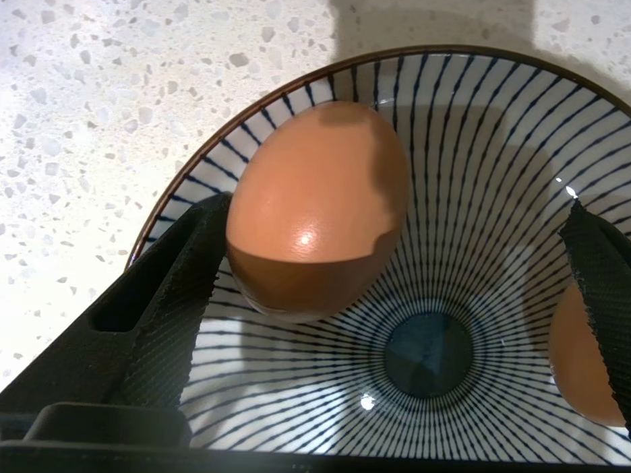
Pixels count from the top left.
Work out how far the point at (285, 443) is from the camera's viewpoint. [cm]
15
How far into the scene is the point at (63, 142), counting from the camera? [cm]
14
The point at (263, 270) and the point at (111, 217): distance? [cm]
7
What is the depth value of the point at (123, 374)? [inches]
3
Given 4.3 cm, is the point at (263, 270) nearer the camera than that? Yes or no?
no
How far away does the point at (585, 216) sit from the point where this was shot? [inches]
4
